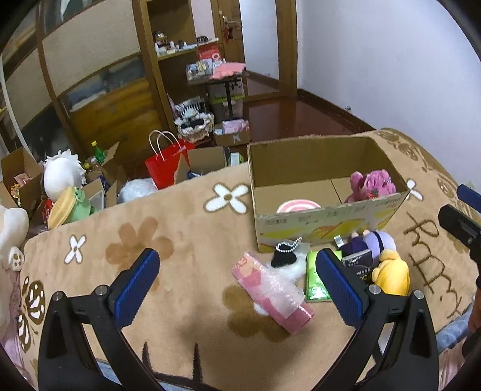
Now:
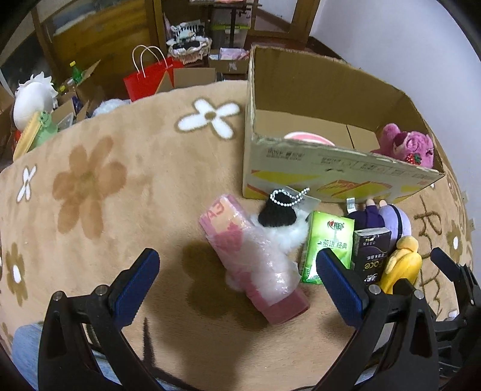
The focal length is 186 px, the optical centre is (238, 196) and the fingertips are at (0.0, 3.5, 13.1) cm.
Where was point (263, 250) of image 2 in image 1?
[275, 281]
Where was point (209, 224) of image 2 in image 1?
[238, 272]
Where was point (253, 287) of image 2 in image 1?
[273, 307]
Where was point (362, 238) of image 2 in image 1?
[346, 261]
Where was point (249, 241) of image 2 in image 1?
[266, 278]
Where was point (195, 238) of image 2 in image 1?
[230, 283]
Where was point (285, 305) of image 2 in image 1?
[296, 315]
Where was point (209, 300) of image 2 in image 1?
[244, 323]
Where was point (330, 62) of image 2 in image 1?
[303, 141]
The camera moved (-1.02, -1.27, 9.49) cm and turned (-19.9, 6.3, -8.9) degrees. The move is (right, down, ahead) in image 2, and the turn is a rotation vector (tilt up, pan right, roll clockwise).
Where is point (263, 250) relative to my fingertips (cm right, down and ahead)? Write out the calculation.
Same point in image 1: (275, 281)
Lens distortion: too large to triangulate
Depth by eye ≈ 15.5 cm
Right of the camera ≈ 2.2 cm
Down from the camera ≈ 4.6 cm
Offset = (right, down, depth) - fingertips = (2.2, 4.6, 15.5) - (0.0, 3.5, 13.1) = (2.2, 1.1, 2.4) cm
Between the fingers? no
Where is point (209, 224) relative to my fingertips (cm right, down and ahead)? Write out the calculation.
Same point in image 1: (238, 272)
Lens distortion: too large to triangulate
Depth by eye ≈ 17.6 cm
Right of the camera = (x - centre x) * depth / focal length = (209 - 238) * 17.6 / 186 = -2.7 cm
Down from the camera = (y - centre y) * depth / focal length = (224 - 196) * 17.6 / 186 = 2.6 cm
Offset = (right, down, depth) - fingertips = (-2.7, 2.6, 17.6) - (0.0, 3.5, 13.1) = (-2.7, -0.9, 4.5) cm
Between the fingers? no
